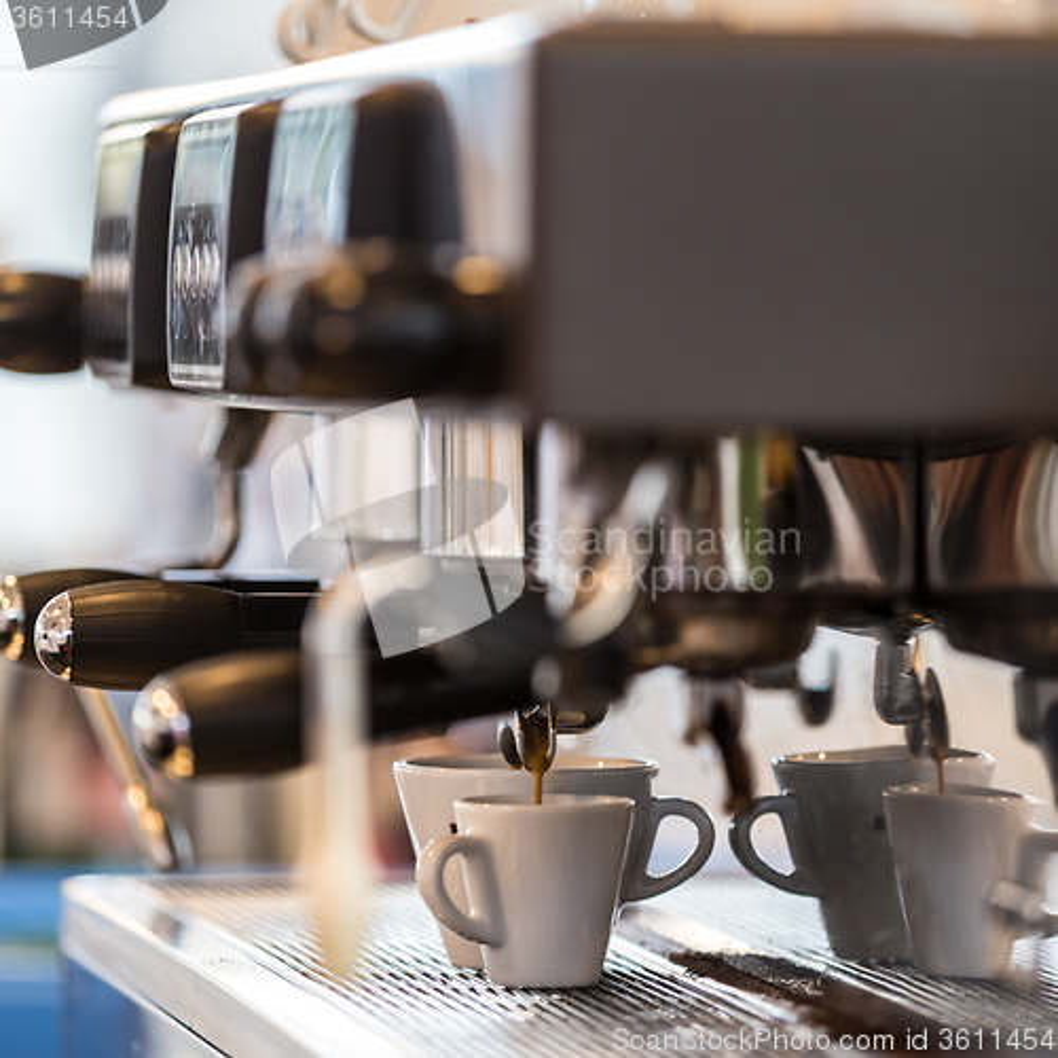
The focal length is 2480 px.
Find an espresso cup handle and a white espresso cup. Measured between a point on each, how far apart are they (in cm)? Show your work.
Espresso cup handle: at (445, 900), depth: about 84.7 cm
White espresso cup: at (563, 775), depth: about 90.3 cm
Difference across the image: about 5.5 cm
Depth difference = 90.3 - 84.7 = 5.6 cm
Distance = sqrt(difference across the image^2 + depth difference^2) = sqrt(5.5^2 + 5.6^2) = 7.8 cm
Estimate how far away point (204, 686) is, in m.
0.605
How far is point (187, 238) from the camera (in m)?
0.682
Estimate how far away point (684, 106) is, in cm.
57.3
